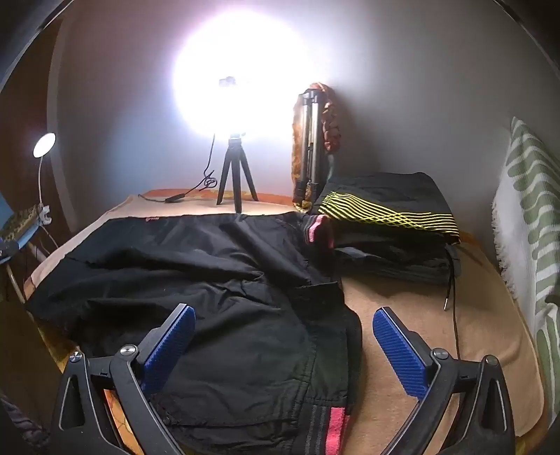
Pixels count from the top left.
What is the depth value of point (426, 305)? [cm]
29.0 centimetres

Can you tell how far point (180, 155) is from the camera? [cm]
66.1 centimetres

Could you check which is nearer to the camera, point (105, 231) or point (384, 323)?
Point (384, 323)

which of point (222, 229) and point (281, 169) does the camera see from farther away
Point (281, 169)

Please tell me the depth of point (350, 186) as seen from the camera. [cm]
41.3 centimetres

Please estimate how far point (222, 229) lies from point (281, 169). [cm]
26.9 centimetres

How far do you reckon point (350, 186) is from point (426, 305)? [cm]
26.8 centimetres

